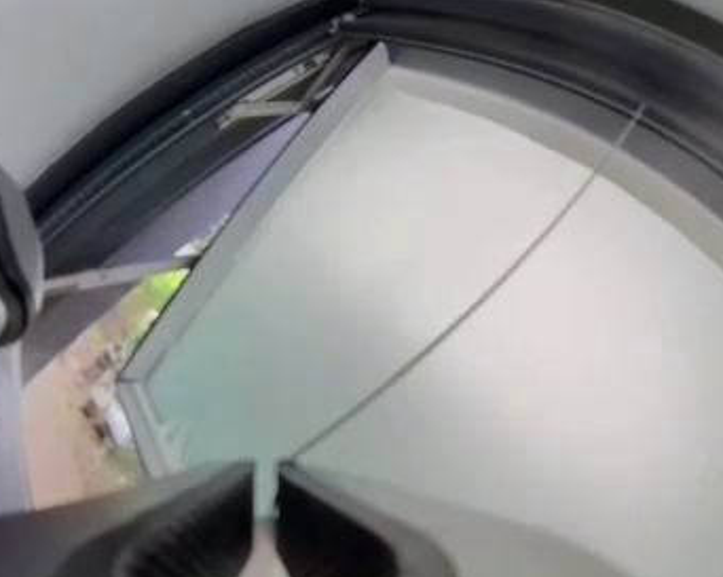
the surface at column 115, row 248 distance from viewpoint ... 38.4 cm
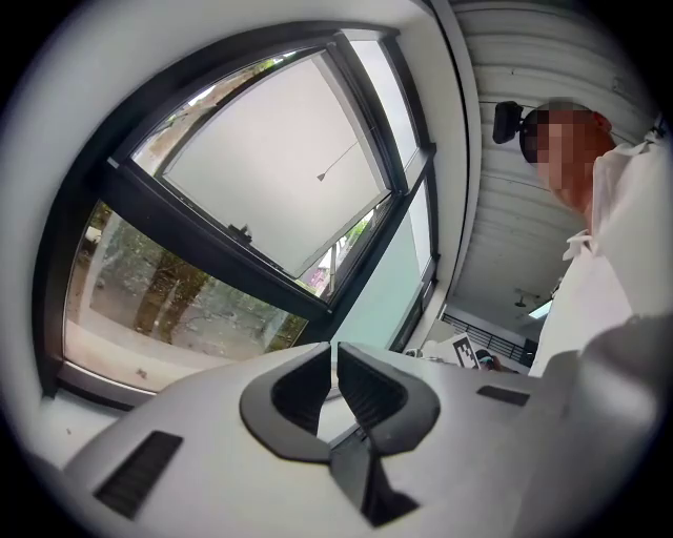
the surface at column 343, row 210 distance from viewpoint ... 84.4 cm
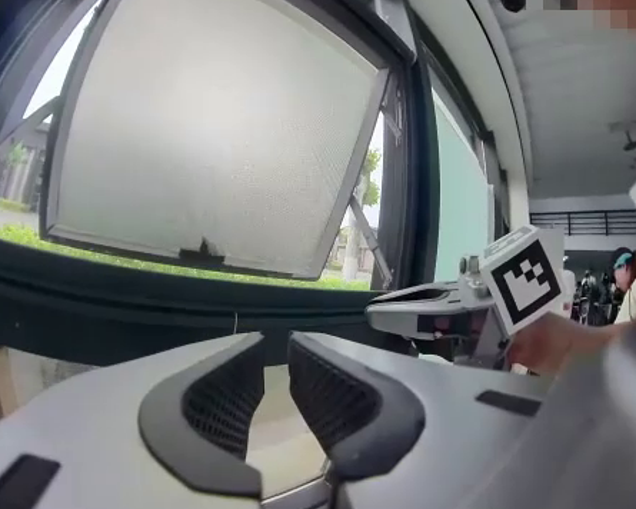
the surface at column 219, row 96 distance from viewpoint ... 39.0 cm
